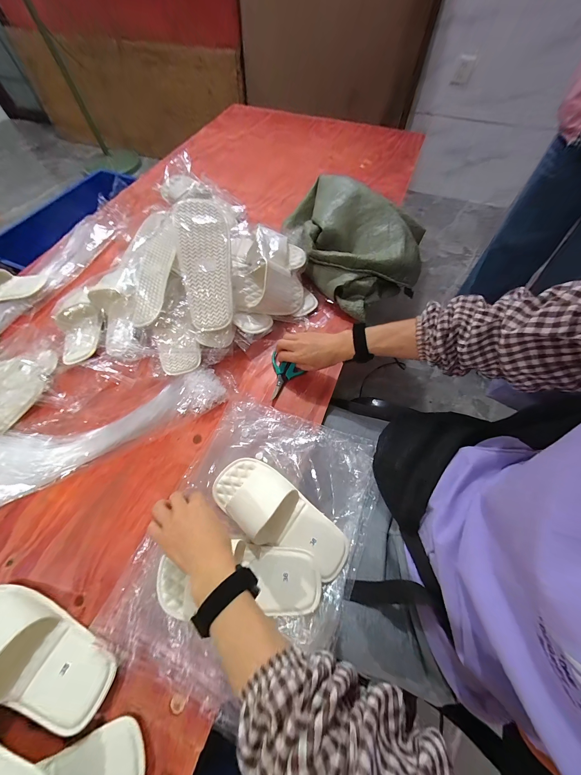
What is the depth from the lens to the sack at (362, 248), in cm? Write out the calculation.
Edge pixels: (297, 206), (412, 294)
Real span parallel to the image plane ≈ 36.8 cm
Span in pixels = sqrt((412 - 297)^2 + (294 - 206)^2) = 145 px
Focal length ≈ 260 px
Distance = focal length * real span / span in pixels = 260 * 36.8 / 145 = 66.0 cm
